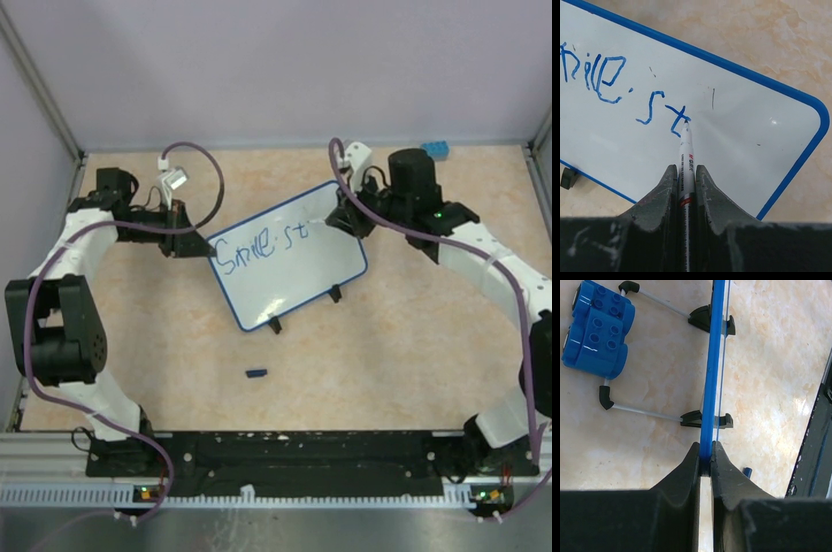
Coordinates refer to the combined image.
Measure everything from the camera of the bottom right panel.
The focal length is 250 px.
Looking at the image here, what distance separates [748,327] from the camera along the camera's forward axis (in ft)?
1.423

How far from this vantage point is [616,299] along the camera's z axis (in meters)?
0.272

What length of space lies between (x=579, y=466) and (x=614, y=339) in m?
0.130

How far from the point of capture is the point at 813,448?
1.666 ft

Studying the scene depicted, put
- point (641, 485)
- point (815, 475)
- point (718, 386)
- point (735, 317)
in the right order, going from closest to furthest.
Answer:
1. point (641, 485)
2. point (718, 386)
3. point (735, 317)
4. point (815, 475)

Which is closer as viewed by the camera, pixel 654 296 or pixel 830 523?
pixel 830 523

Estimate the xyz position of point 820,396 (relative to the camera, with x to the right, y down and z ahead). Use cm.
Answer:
(28.8, -4.5, 55.5)

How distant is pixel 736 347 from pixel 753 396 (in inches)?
3.35

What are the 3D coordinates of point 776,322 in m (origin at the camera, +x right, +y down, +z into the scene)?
(0.161, -0.187, 0.487)

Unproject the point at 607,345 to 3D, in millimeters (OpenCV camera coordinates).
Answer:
(-84, -68, 240)

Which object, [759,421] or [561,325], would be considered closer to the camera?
[561,325]

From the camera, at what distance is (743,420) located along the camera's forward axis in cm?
39.6

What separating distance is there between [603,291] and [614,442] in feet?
0.523

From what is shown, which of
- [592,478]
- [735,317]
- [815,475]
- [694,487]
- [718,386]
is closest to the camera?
[694,487]

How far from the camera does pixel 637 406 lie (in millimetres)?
292

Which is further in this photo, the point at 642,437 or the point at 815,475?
the point at 815,475

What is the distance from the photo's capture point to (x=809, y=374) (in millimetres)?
539

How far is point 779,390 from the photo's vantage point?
46.4cm

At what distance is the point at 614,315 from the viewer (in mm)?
268

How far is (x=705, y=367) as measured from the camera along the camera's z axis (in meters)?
0.362

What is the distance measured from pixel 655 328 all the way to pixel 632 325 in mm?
31

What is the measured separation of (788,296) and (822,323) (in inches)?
5.90

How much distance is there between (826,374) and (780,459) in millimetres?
284
